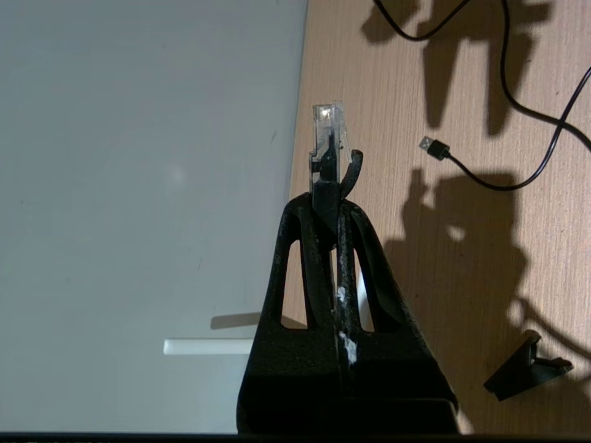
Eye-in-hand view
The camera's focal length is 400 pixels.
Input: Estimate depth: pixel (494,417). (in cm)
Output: 32.0
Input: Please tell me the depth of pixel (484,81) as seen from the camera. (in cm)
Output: 34.0
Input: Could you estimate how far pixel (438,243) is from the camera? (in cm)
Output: 36.4
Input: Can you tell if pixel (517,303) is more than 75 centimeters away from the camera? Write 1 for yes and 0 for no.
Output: 0
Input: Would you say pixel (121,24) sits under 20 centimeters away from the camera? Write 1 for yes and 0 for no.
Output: 0
